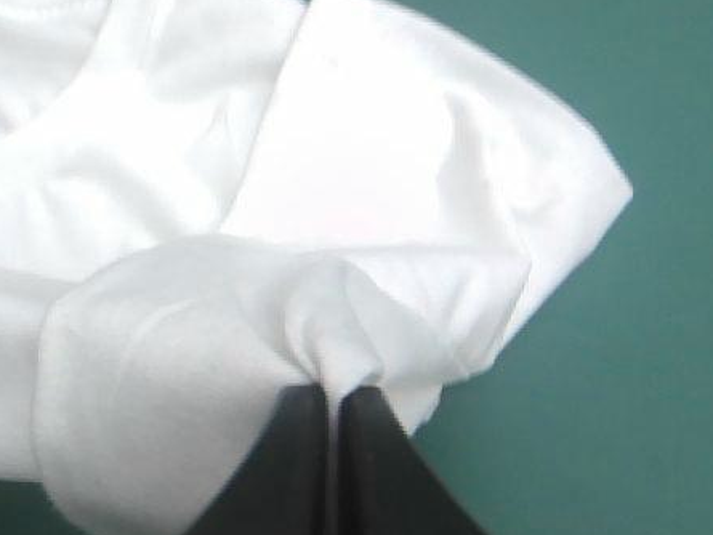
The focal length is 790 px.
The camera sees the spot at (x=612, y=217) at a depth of 31 centimetres.
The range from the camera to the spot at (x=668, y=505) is 29 centimetres.
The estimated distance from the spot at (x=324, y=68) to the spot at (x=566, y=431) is 16 centimetres.
